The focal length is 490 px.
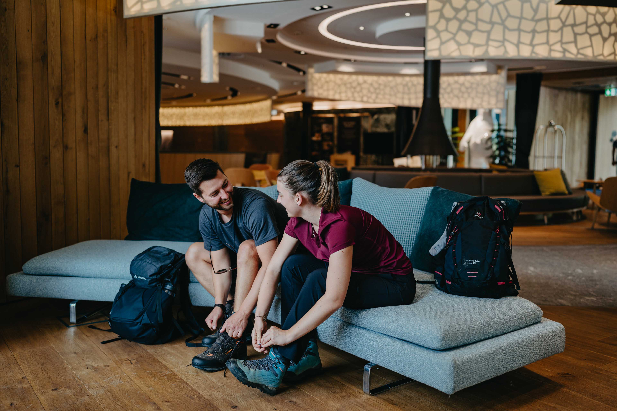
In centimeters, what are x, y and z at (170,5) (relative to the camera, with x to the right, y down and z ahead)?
(-114, -166, 406)

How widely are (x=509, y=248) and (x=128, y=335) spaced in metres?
2.05

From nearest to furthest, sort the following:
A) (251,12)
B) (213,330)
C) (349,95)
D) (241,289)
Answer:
1. (241,289)
2. (213,330)
3. (251,12)
4. (349,95)

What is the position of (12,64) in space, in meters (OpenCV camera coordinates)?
(-2.05, -0.98, 3.39)

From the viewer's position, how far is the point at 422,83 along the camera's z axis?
12.2m

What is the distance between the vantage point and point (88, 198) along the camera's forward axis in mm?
4000

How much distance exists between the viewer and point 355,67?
1132cm

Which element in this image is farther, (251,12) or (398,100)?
(398,100)

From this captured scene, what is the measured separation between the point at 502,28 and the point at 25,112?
5.57 meters

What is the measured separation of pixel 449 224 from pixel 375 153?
14358mm

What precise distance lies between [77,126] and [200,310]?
179 cm

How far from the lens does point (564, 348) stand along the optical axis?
2.62 meters

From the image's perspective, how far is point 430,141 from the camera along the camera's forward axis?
7992 mm

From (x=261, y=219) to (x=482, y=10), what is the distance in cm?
519

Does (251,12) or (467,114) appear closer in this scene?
(251,12)

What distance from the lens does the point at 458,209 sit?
2.37 meters

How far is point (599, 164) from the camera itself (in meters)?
14.5

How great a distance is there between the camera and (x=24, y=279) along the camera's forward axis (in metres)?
3.08

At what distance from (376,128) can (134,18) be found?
12.7 m

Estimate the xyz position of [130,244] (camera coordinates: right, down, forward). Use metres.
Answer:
(-1.24, 0.27, 3.41)

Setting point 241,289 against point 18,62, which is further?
point 18,62

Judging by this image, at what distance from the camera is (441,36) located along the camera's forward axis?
19.9 feet

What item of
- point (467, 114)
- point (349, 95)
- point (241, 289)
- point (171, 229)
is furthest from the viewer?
point (467, 114)
